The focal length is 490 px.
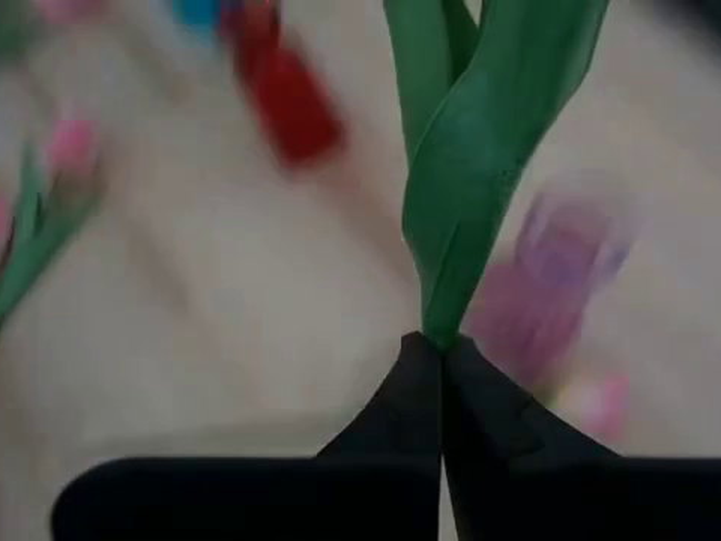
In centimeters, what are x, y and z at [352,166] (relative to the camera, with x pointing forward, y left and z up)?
(34.0, 0.5, 7.2)

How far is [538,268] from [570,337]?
1.81 inches

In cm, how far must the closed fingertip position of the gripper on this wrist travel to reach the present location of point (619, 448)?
21.4

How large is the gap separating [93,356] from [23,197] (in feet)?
0.46

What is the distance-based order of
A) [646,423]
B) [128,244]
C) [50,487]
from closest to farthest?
1. [646,423]
2. [50,487]
3. [128,244]

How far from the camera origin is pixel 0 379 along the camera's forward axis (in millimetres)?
333

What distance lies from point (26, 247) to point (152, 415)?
0.524 ft

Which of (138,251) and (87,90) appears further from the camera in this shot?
(87,90)

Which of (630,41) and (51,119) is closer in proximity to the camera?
(630,41)

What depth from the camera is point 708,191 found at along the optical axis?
0.965ft

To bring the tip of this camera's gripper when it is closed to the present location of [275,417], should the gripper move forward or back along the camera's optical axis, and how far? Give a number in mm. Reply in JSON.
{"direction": "forward", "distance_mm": 189}

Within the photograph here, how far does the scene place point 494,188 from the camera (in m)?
0.09

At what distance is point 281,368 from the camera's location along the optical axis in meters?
0.31

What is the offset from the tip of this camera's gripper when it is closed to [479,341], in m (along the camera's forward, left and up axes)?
(0.179, -0.054, -0.024)

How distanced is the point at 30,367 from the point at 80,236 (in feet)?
0.30

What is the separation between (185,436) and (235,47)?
225 mm

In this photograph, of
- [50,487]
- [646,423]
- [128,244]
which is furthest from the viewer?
[128,244]

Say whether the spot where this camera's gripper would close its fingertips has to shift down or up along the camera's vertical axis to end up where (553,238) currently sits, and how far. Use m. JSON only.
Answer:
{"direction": "up", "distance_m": 0.039}

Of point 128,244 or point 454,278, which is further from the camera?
point 128,244

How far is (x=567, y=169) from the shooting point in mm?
314

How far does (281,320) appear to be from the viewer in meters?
0.32

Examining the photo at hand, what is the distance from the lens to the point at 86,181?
37.1 cm

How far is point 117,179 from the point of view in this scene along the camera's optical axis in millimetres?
366

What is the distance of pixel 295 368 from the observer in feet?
1.00

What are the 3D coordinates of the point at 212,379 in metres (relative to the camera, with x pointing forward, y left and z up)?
(0.311, 0.092, -0.068)

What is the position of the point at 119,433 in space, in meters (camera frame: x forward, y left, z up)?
(0.310, 0.148, -0.101)

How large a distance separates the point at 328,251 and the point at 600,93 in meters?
0.22
